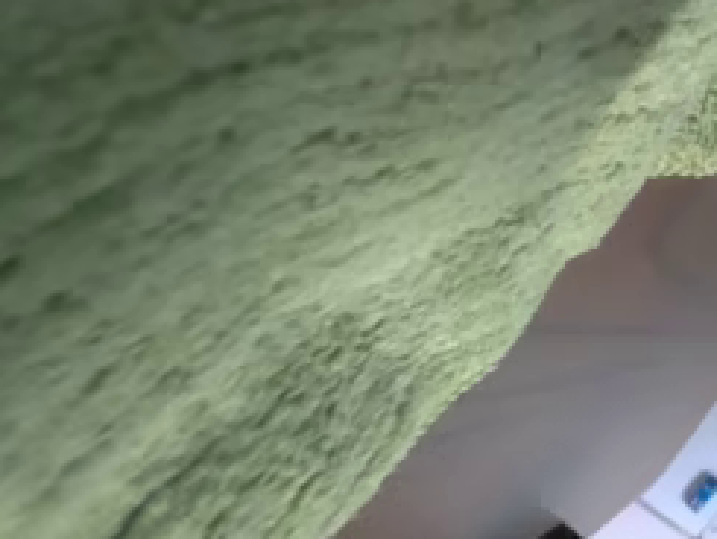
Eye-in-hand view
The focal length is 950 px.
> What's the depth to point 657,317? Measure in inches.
That's 12.9 inches.
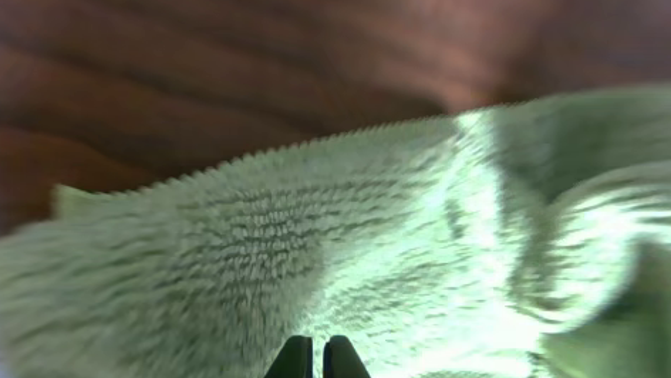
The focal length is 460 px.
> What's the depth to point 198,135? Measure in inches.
That's 4.4 inches.
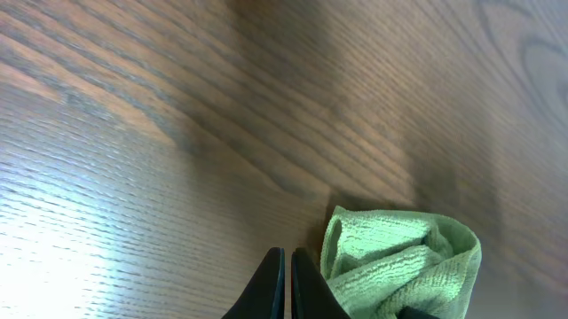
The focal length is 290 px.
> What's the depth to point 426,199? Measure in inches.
That's 10.8 inches.
